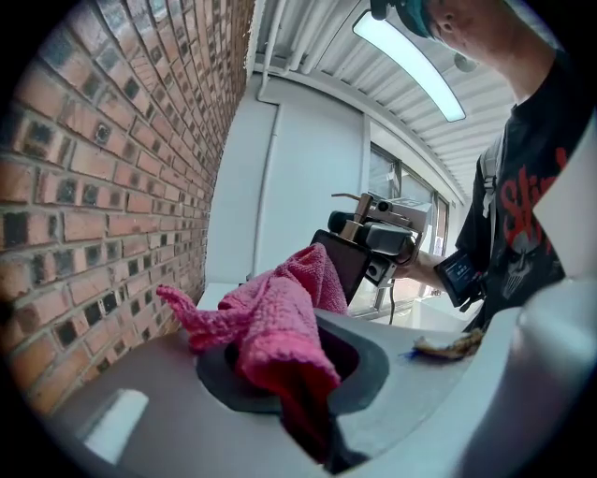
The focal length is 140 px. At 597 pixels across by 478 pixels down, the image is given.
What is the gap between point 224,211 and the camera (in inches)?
39.30

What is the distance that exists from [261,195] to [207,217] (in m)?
0.44

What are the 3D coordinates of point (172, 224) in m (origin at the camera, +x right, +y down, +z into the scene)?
(-0.533, -0.061, 0.482)

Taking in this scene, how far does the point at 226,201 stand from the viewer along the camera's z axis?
99.6 cm

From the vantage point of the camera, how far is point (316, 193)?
1.20 metres

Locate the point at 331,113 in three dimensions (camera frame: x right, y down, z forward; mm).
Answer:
(344, -1318, 1163)

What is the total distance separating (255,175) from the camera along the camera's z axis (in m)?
1.04

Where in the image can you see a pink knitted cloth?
[280,322]

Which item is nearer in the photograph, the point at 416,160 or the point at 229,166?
the point at 229,166

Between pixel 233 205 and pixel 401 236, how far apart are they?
1099 millimetres

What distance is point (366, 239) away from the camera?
122 millimetres

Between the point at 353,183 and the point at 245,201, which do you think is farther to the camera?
the point at 353,183

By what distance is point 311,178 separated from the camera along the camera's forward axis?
1.17m

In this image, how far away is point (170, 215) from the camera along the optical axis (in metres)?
0.46

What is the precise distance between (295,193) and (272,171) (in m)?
0.26

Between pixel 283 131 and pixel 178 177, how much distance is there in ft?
3.22

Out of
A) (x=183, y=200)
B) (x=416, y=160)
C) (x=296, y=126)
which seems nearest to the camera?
(x=183, y=200)

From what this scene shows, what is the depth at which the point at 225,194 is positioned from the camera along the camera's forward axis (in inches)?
38.91
